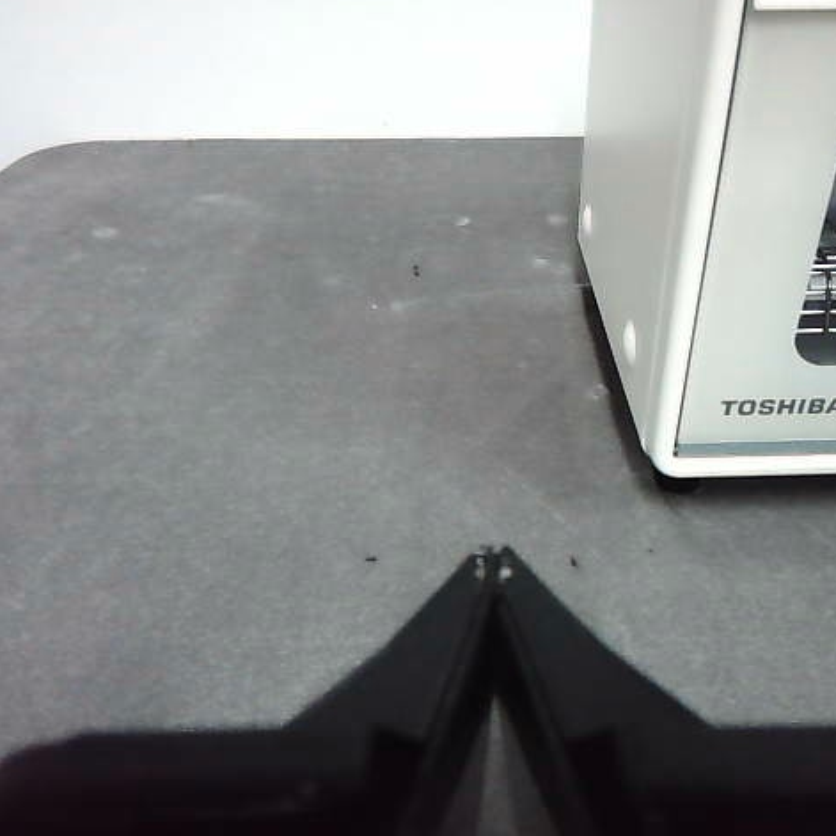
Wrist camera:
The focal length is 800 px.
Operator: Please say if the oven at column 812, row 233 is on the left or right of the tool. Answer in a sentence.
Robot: From the hand's current position, the oven at column 812, row 233 is to the right.
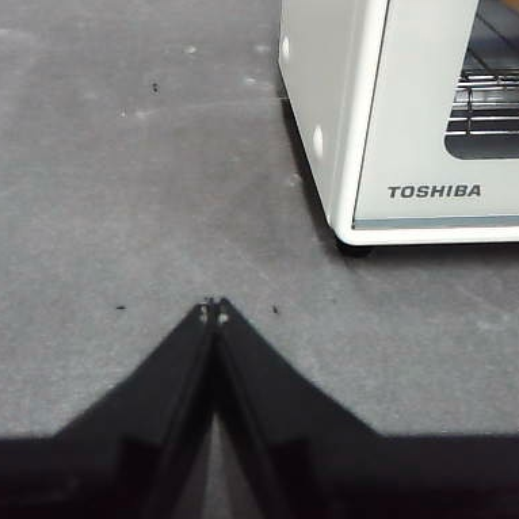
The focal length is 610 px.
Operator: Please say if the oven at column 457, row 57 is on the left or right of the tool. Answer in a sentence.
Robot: From the hand's current position, the oven at column 457, row 57 is to the right.
